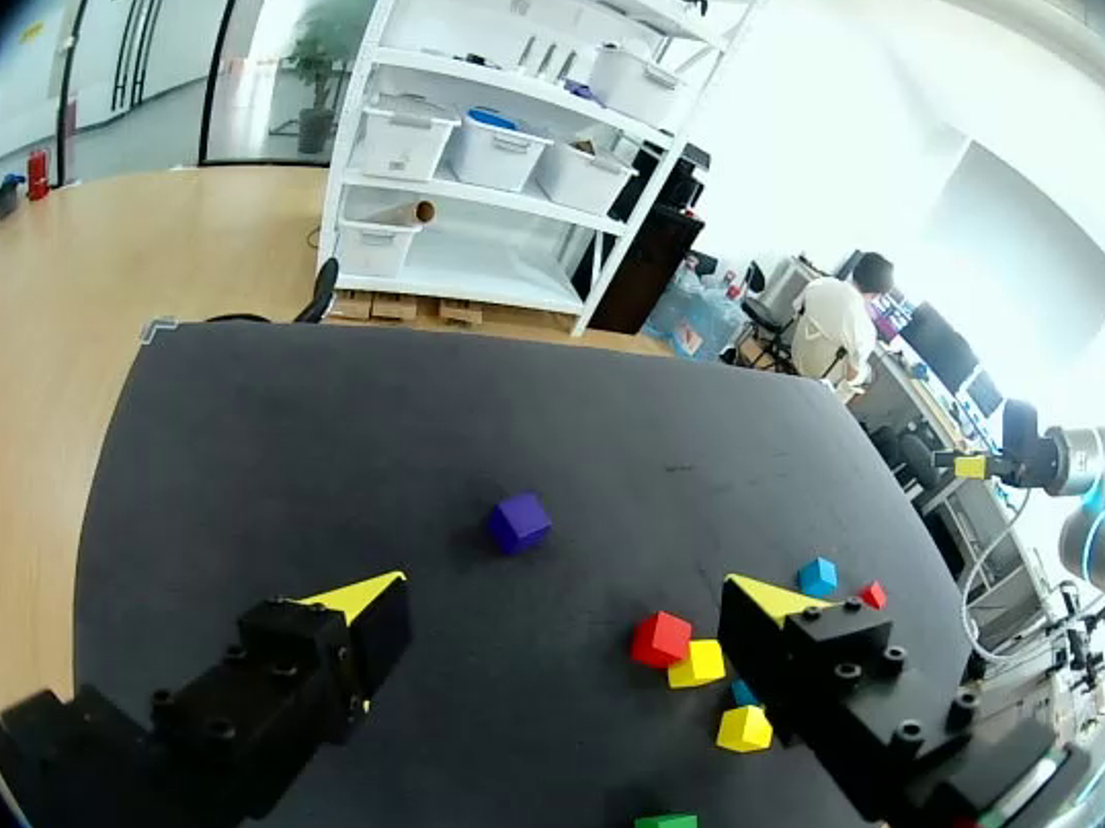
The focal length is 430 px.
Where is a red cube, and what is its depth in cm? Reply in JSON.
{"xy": [663, 634], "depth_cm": 26.9}
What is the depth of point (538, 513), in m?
0.30
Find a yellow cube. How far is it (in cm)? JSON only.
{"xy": [700, 669], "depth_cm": 25.8}
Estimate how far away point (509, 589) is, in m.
0.28
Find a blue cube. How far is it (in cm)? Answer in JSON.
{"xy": [819, 578], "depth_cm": 37.4}
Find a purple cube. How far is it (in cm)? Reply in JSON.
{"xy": [517, 521], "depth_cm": 28.7}
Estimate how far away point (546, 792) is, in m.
0.19
